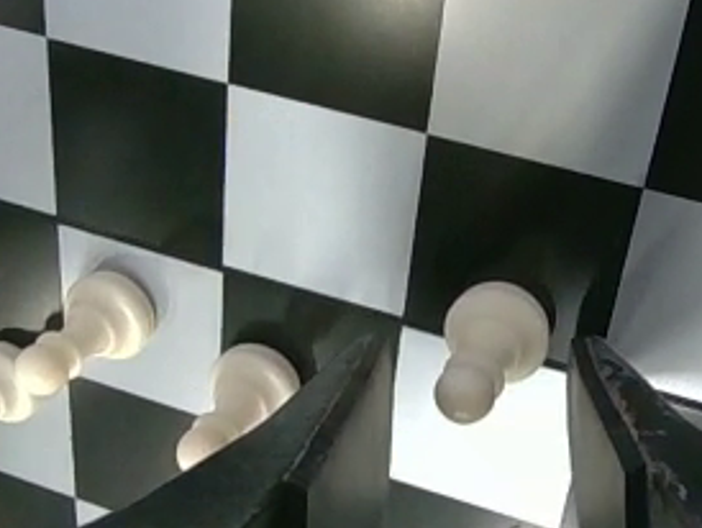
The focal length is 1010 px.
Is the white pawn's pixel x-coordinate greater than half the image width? yes
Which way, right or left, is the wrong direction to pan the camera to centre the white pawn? left
